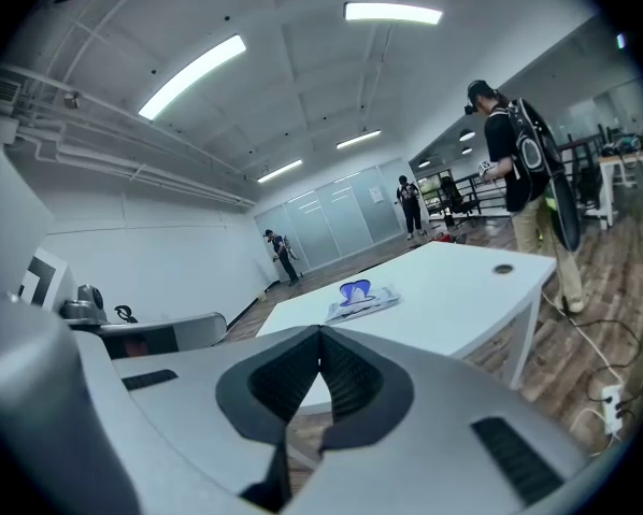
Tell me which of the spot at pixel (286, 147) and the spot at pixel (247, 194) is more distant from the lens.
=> The spot at pixel (247, 194).
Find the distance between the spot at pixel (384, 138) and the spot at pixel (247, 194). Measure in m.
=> 4.79 m.
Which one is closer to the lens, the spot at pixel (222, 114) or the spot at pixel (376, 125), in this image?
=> The spot at pixel (222, 114).
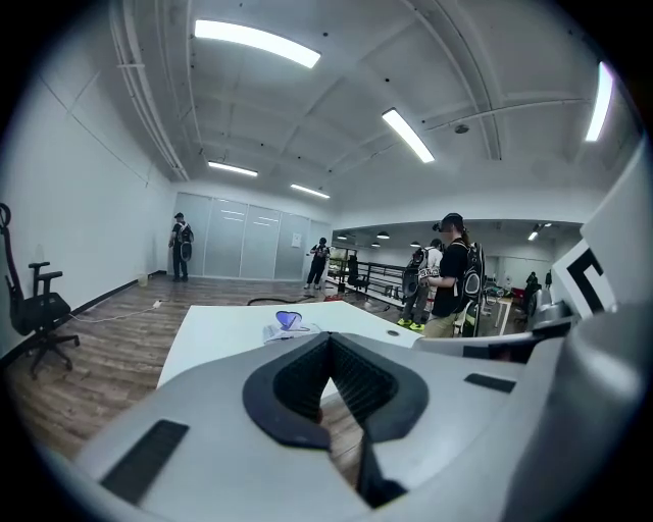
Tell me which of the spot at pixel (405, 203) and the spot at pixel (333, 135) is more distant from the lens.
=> The spot at pixel (405, 203).
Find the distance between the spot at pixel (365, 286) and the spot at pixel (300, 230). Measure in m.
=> 2.85 m.
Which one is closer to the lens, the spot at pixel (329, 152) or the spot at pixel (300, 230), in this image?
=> The spot at pixel (329, 152).
